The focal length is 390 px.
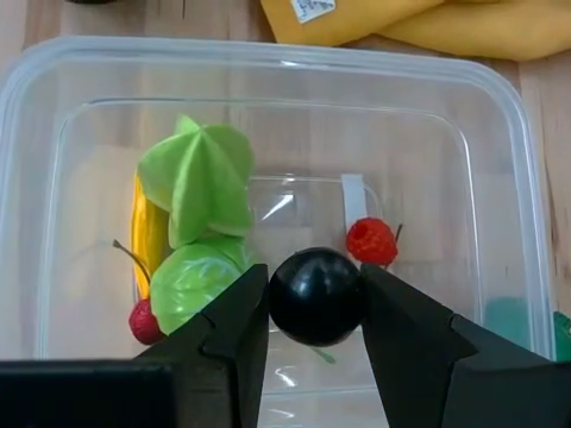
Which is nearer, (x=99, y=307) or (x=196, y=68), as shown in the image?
(x=196, y=68)

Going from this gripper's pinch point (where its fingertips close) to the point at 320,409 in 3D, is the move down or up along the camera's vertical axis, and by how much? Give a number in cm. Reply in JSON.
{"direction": "down", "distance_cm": 7.7}

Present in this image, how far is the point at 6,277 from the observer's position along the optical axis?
11.2 cm

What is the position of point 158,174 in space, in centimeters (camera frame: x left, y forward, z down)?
(4.5, 13.5, -1.4)

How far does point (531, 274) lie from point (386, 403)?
0.244 ft

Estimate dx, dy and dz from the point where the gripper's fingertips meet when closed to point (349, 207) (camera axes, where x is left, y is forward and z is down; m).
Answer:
(-0.024, 0.098, -0.024)

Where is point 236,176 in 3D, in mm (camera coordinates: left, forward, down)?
(18, 142, -14)

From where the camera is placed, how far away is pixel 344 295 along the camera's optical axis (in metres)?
0.09

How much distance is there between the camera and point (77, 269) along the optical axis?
0.18 m

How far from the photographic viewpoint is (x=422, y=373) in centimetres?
6.7

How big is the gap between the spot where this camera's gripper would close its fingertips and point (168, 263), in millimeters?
69

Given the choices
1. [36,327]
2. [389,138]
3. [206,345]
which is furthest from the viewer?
[389,138]

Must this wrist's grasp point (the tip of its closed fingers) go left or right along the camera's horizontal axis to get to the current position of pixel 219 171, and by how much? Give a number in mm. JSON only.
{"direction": "left", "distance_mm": 33}

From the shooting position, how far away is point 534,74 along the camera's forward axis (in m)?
0.23

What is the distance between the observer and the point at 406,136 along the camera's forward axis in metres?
0.22

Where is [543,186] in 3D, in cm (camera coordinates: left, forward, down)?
(-15.1, 22.4, -1.6)

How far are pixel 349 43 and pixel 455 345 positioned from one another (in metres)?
0.20

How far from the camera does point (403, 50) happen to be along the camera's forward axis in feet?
0.74

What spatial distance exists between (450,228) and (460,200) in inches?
0.70

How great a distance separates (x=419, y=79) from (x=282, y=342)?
0.441ft

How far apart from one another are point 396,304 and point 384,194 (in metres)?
0.14

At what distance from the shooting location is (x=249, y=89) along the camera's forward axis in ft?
0.46

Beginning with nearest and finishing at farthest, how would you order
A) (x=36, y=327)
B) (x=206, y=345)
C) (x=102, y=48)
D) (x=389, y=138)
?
(x=206, y=345) < (x=102, y=48) < (x=36, y=327) < (x=389, y=138)

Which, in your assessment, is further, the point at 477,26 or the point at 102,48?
the point at 477,26

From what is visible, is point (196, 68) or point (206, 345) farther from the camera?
point (196, 68)

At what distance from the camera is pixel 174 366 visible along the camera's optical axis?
3.6cm

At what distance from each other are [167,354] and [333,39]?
19.5 cm
